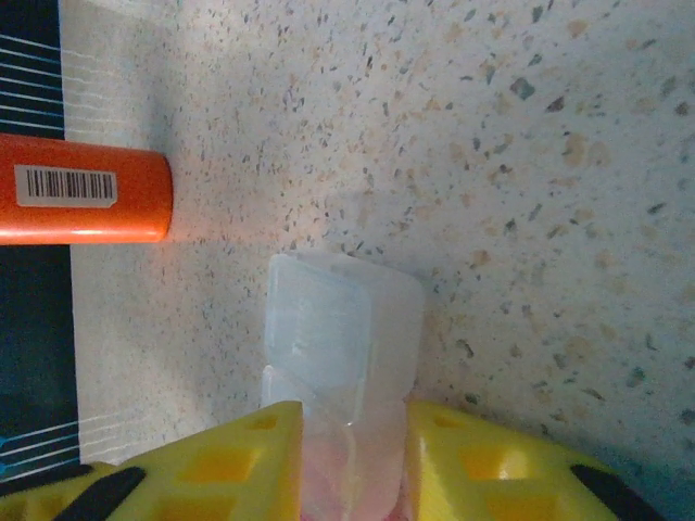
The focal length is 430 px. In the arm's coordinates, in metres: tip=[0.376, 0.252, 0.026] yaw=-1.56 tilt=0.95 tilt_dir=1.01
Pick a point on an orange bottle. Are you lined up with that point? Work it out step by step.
Orange bottle: at (66, 192)
Going straight down, the gripper lands at: (355, 422)
Gap right in the image: about -0.162 m
Gap up in the image: about 0.070 m
Image right, in the arm's axes = (cos(yaw), sin(yaw)) = (cos(-1.56), sin(-1.56)) = (0.011, -1.000)
Image up, in the arm's axes = (-sin(yaw), cos(yaw)) = (1.000, 0.011)
Move = gap right * image right + gap up * image up = -0.162 * (0.011, -1.000) + 0.070 * (1.000, 0.011) = (0.068, 0.163) m
New position = tip + move = (0.376, 0.252) + (0.068, 0.163) = (0.444, 0.415) m
Distance to move = sqrt(0.068^2 + 0.163^2) = 0.177 m
Lined up (within 0.02 m)? 0.177 >= 0.02, so no
